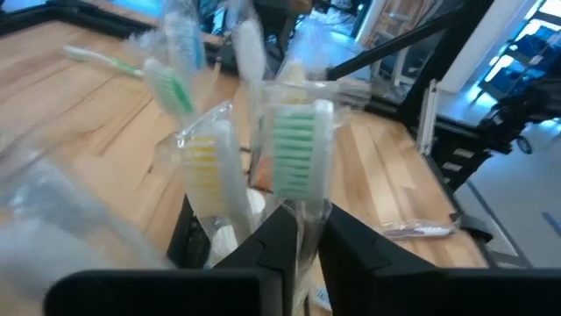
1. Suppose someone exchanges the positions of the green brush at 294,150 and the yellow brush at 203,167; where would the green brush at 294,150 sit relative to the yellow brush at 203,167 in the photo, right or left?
Left.
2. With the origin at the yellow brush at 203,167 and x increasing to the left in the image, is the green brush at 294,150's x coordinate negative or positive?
Negative.
